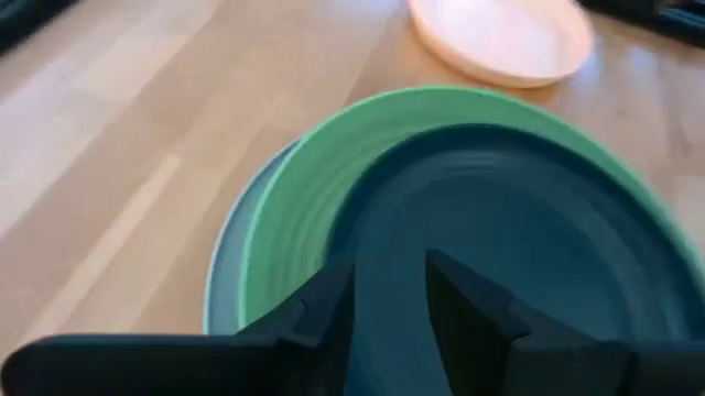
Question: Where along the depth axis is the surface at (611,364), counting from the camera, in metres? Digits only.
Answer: 0.039

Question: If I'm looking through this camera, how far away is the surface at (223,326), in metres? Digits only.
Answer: 0.183

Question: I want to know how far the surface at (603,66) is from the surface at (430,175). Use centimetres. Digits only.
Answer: 29.7

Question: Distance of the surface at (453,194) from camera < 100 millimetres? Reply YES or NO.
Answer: NO.

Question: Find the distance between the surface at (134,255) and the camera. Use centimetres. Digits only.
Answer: 20.7

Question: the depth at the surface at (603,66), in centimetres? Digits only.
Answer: 36.3

